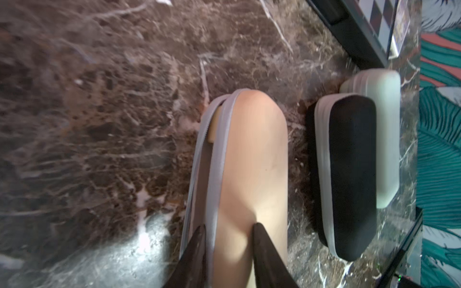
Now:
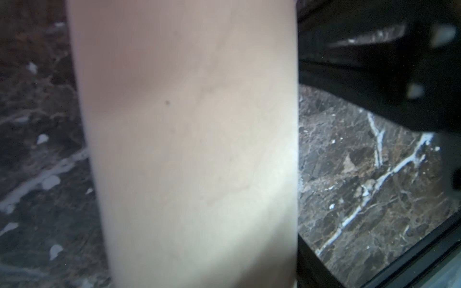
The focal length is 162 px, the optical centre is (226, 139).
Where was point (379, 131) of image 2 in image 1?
[324, 278]
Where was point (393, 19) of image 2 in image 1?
moved
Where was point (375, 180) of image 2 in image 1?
out of view
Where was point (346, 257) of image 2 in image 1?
out of view
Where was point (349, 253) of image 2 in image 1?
out of view
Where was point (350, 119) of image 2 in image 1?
[310, 278]
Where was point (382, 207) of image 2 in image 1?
out of view
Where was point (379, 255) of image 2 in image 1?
out of view
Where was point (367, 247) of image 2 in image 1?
out of view
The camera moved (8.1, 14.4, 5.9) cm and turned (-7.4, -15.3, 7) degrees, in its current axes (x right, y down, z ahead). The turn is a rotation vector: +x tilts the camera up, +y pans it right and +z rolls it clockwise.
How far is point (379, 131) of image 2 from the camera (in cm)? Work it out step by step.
Match in image 1: (324, 278)
Lens distortion: small, but non-square pixels can throw off triangulation
Depth ≈ 14.5 cm
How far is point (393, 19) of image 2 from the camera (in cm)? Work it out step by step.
Match in image 1: it moved, so can't triangulate
Depth ≈ 4.9 cm
